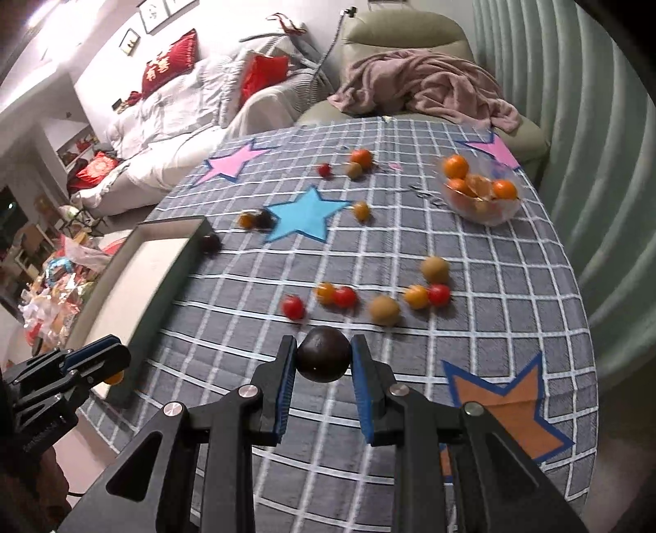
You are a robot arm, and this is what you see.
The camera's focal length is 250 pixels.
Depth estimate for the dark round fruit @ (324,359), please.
10.6 cm
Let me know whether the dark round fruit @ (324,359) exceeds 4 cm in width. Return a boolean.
false
